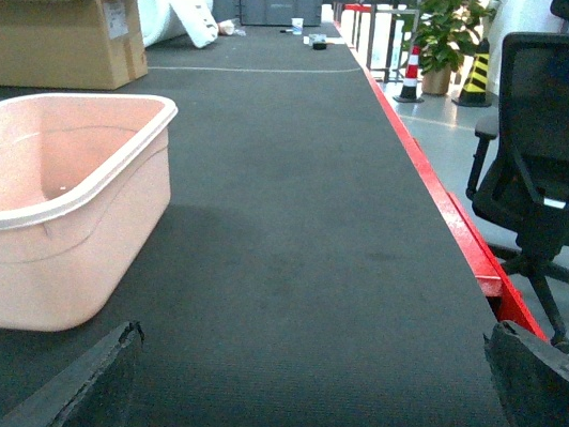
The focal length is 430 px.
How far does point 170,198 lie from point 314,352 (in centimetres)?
35.9

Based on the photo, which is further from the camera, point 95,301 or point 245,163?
point 245,163

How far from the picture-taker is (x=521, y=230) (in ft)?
4.773

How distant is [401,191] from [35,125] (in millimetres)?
540

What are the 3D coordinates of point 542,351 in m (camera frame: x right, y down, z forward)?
(0.051, 0.027, 0.084)

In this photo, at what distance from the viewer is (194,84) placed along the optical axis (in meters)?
1.347

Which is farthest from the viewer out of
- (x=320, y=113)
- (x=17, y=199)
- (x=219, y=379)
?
(x=320, y=113)

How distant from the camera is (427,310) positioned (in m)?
0.434

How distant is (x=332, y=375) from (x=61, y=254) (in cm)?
24.7

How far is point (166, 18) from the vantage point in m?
1.956

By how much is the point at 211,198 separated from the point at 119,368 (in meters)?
0.567

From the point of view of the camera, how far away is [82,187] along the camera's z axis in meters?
0.328

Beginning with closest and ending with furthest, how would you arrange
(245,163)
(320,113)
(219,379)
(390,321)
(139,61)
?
(219,379), (390,321), (245,163), (320,113), (139,61)

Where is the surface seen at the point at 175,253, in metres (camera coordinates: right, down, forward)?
(-0.131, 0.048, 0.514)

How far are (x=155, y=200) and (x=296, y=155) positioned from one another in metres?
0.351

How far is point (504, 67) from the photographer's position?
127.5 cm

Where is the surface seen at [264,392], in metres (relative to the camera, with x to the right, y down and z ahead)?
(-0.017, 0.153, 0.356)

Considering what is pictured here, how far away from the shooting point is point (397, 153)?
83.4 centimetres

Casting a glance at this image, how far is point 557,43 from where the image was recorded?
4.038ft

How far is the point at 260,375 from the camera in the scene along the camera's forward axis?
367 millimetres

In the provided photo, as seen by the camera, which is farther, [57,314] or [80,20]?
[80,20]

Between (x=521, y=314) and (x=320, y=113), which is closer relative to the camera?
(x=521, y=314)

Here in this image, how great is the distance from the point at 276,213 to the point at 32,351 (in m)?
0.343
